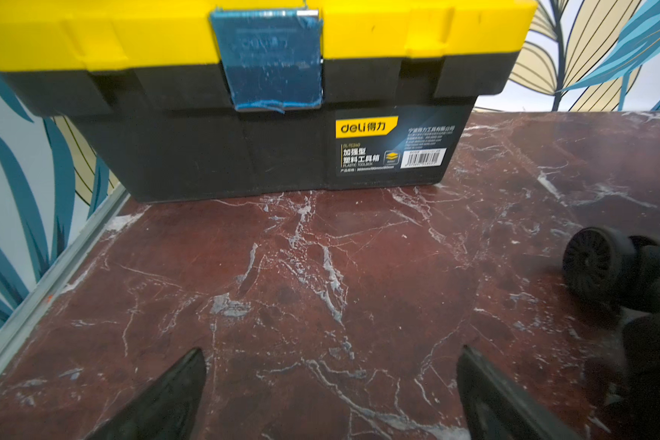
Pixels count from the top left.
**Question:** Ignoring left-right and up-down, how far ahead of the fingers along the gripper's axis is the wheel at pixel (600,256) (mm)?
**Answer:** 86

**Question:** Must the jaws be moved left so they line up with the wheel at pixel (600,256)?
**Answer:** No.

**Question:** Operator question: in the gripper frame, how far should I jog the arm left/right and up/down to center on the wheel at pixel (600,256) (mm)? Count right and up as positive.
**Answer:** [192, -20]

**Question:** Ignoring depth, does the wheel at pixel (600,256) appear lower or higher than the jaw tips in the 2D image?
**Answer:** Higher.

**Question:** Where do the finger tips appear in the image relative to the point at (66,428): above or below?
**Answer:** Above.

